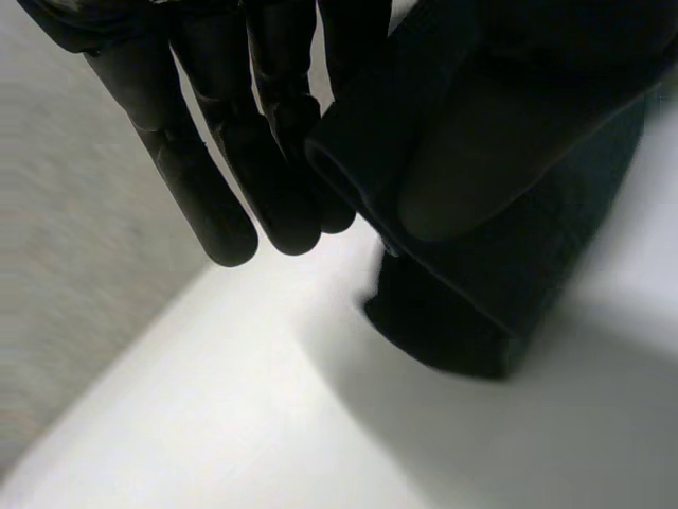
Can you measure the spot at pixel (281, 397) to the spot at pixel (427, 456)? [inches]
~5.6 inches.
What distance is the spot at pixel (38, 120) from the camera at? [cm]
~47.0 centimeters.
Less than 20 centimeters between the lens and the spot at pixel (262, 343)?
No.
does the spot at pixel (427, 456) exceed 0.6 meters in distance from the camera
No.
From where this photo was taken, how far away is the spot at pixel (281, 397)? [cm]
~34.8 centimeters.
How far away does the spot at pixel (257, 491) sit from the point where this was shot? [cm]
~30.6 centimeters.
